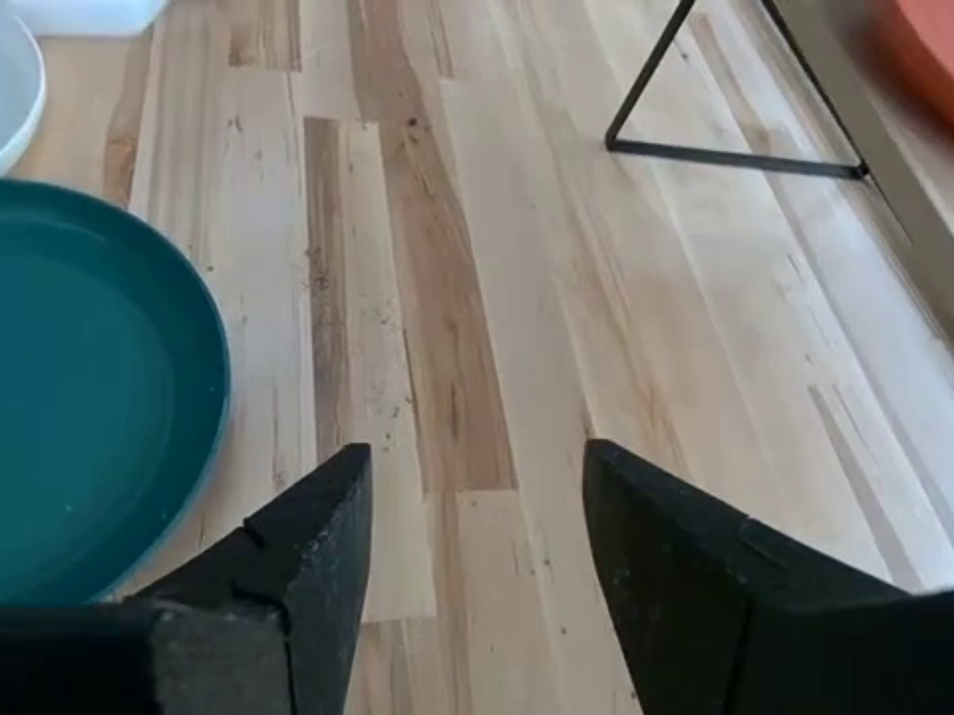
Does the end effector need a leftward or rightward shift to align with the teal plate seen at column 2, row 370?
Left
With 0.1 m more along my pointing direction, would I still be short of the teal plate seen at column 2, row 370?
Yes
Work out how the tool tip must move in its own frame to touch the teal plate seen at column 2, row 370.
0.178 m to the left, 0.039 m down and 0.144 m forward
